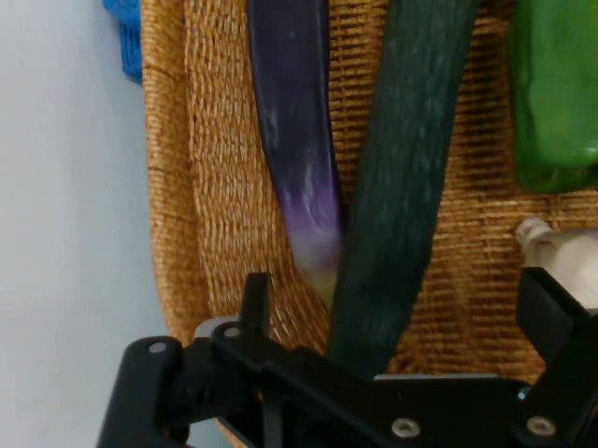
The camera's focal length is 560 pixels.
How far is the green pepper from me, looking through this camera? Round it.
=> 7 inches.
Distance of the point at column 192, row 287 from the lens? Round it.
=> 10 inches.
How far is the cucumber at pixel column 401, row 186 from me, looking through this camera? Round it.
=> 9 inches.
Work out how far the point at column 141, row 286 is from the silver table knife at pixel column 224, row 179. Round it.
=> I can't answer that: there isn't a silver table knife in the photo.
